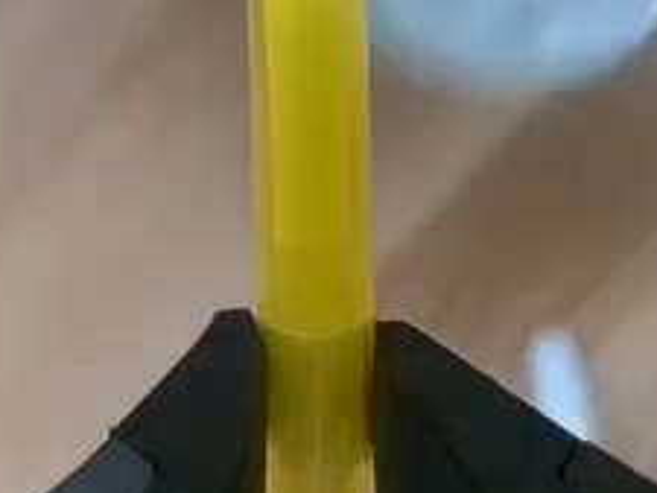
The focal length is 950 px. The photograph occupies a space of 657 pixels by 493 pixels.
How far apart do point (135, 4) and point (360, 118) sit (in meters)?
0.118

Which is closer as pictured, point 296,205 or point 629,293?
point 296,205

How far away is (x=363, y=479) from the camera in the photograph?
0.102 meters

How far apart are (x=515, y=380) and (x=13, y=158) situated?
11.5 centimetres

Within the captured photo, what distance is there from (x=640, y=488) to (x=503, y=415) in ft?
0.046

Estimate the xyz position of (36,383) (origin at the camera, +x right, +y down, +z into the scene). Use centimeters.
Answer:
(-6.4, 3.0, 20.4)

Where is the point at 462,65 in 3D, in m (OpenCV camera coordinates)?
(0.026, -0.036, 0.190)

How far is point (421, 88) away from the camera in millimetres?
191

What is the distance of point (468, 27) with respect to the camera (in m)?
0.188

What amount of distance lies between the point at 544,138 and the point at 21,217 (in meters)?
0.110

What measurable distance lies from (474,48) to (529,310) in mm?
54

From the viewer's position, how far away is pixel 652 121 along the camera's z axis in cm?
18.9

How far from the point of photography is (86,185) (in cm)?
19.8

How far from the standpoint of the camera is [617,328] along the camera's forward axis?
195mm

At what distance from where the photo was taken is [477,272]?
0.641ft

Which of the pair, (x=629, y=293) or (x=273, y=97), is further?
(x=629, y=293)

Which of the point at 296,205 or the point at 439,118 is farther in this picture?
the point at 439,118

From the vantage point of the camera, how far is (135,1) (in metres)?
0.192

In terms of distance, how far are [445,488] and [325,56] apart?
0.126 ft

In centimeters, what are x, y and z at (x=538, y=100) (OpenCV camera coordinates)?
(4.1, -2.9, 19.0)

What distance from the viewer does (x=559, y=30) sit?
18.7cm
